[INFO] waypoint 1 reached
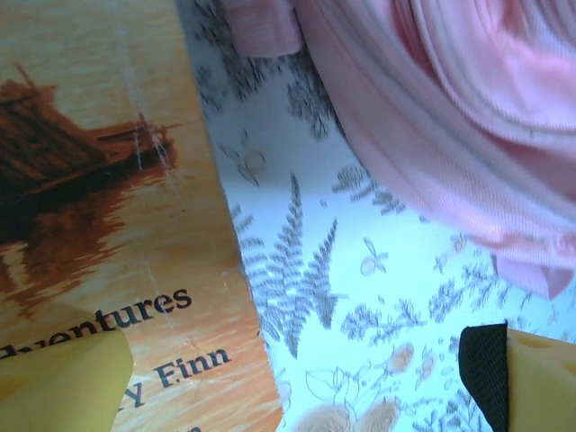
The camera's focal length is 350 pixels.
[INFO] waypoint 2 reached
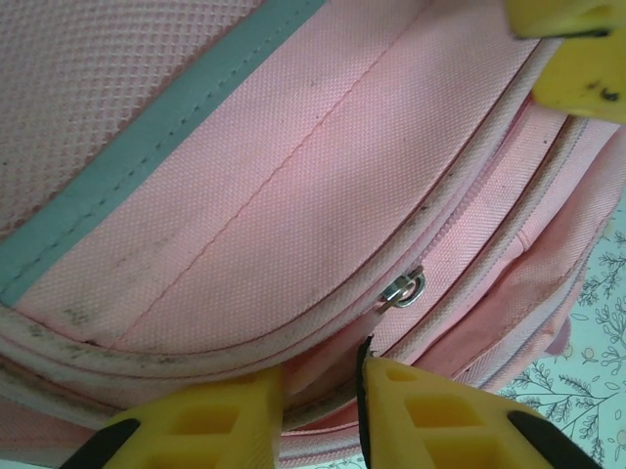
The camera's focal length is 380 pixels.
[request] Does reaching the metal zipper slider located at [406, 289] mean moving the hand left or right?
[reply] right
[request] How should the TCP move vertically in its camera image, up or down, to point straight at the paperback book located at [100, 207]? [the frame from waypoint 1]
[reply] up
